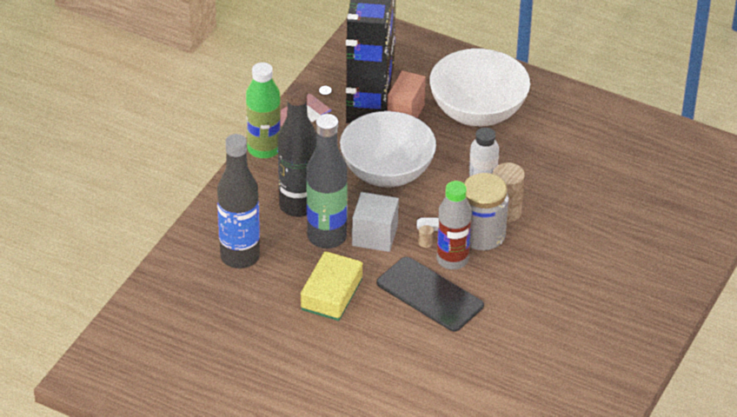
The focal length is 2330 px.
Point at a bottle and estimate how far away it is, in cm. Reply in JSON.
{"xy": [262, 113], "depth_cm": 358.9}
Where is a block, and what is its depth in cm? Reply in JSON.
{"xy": [408, 95], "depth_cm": 367.5}
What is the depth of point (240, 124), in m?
5.02
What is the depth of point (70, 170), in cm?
490.8
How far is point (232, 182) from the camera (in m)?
3.37
